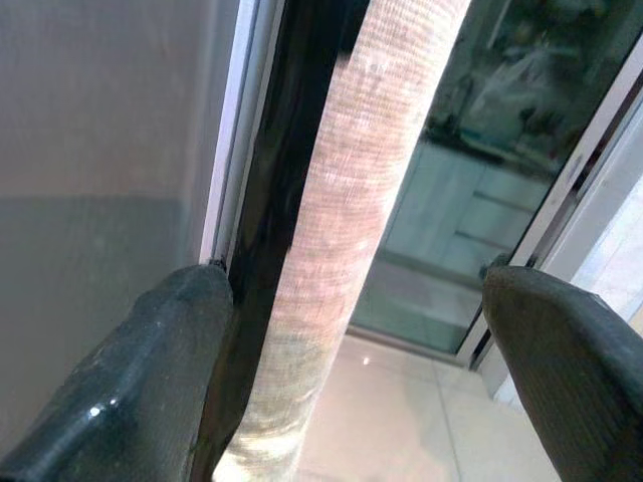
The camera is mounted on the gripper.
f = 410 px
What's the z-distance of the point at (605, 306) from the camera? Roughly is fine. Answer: About 7 centimeters.
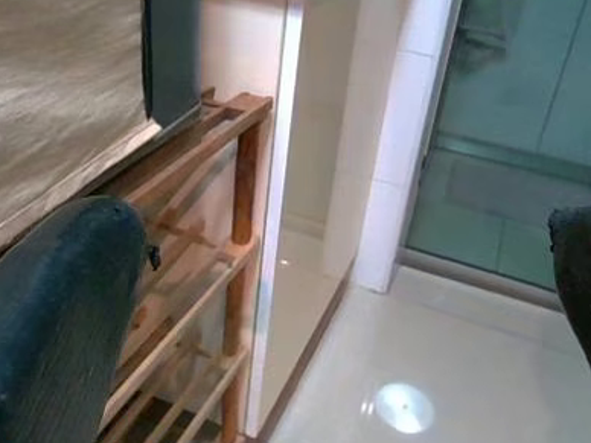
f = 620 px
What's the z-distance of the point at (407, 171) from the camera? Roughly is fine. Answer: About 118 centimeters.
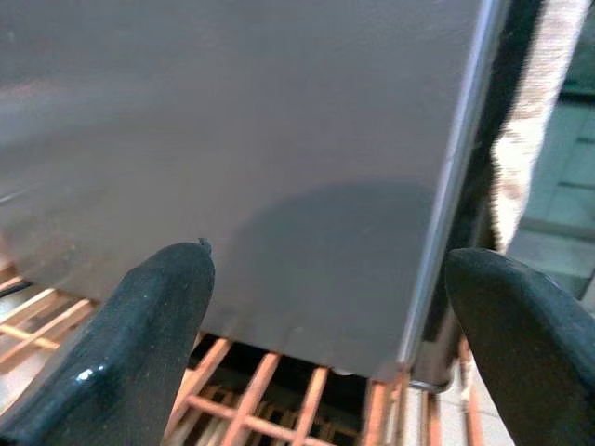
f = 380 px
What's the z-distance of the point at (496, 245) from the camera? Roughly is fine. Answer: About 23 centimeters.
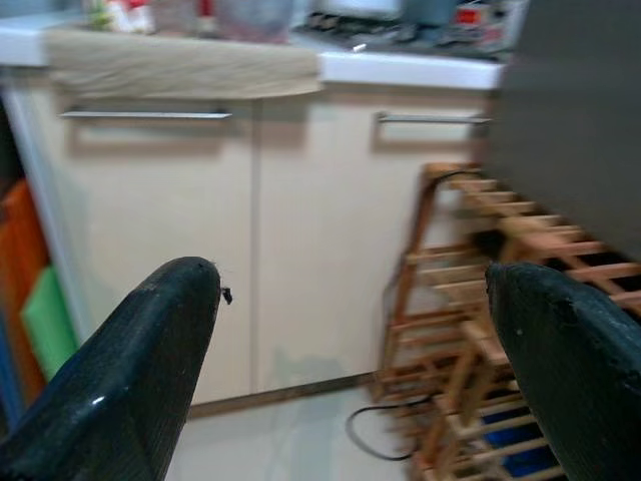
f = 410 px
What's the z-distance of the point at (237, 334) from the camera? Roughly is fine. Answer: About 80 centimeters.
